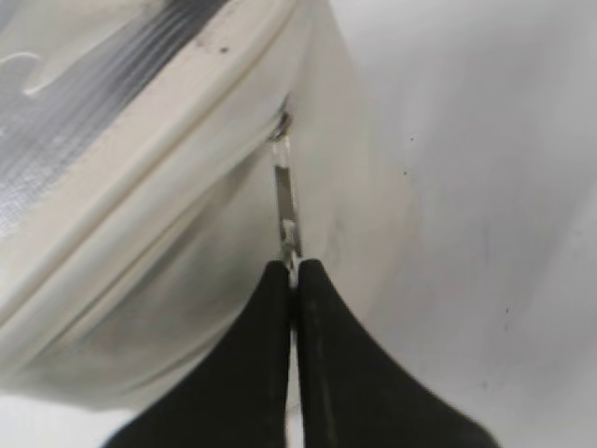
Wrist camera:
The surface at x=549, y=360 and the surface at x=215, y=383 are 0.11 m apart.
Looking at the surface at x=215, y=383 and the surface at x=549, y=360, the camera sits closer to the surface at x=215, y=383.
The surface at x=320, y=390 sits 0.07 m from the camera.
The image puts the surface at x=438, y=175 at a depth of 0.17 m.
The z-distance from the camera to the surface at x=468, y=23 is 0.18 m.
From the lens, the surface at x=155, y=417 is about 0.06 m away.
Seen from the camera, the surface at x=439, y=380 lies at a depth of 0.15 m.
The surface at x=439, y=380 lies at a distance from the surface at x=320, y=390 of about 0.10 m.
